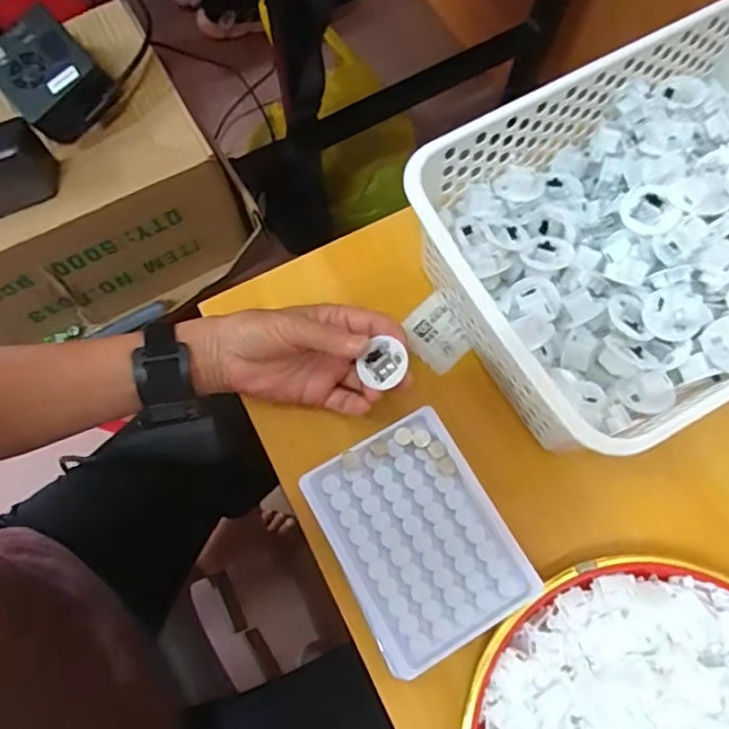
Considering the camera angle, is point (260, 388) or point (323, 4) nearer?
point (260, 388)

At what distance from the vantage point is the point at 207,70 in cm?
103.3

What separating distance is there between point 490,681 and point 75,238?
1.427ft

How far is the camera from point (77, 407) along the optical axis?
0.380 meters

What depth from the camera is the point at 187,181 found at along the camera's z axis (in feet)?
1.607

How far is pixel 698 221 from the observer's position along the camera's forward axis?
0.354 m

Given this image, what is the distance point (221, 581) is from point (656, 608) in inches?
21.69

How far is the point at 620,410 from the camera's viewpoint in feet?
1.161

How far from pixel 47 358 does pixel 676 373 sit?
378 mm

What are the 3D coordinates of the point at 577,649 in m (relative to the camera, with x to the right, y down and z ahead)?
(0.122, 0.163, 0.348)

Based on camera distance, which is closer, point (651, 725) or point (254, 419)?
point (651, 725)

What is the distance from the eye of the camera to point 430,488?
375mm

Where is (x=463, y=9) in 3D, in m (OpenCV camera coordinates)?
(0.163, -0.584, 0.986)

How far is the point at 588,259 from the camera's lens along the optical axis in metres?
0.380

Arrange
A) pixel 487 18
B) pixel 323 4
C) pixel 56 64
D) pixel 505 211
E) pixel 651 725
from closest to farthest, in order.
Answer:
pixel 651 725
pixel 505 211
pixel 56 64
pixel 323 4
pixel 487 18

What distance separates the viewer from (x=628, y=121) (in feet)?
1.326

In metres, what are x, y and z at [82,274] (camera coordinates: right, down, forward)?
(-0.248, -0.079, 0.525)

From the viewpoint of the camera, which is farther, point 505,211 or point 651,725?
point 505,211

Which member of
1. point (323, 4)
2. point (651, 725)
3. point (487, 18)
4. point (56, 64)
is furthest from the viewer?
point (487, 18)

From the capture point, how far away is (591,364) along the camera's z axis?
0.374m

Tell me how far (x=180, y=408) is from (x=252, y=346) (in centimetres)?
6.6

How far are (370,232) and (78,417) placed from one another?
247 mm
